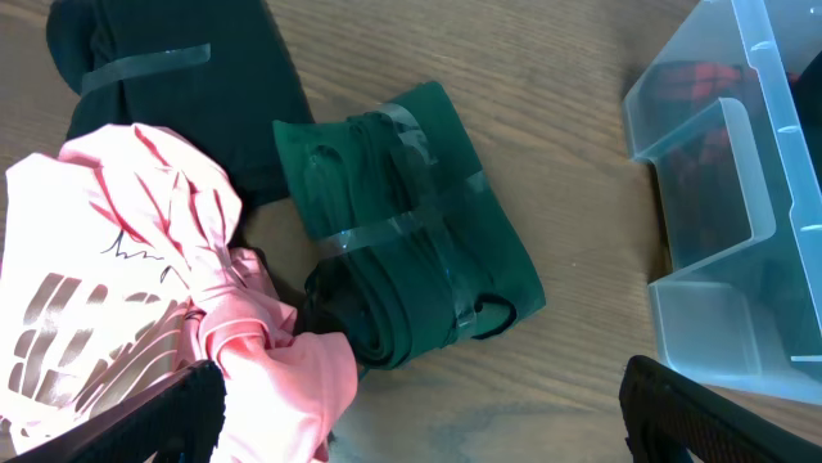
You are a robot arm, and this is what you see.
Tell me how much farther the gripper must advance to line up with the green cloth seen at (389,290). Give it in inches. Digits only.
5
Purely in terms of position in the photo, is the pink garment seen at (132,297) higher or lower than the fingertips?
higher
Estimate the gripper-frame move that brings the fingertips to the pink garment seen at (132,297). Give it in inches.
6 left / 2 down / 4 forward
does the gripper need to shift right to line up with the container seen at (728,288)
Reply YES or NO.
YES
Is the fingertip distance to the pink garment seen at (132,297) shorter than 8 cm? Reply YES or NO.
NO
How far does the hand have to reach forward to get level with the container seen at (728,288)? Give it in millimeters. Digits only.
128
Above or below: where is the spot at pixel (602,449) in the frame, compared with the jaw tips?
below
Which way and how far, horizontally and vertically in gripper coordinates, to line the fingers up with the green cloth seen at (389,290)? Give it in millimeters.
13 left / 59 down
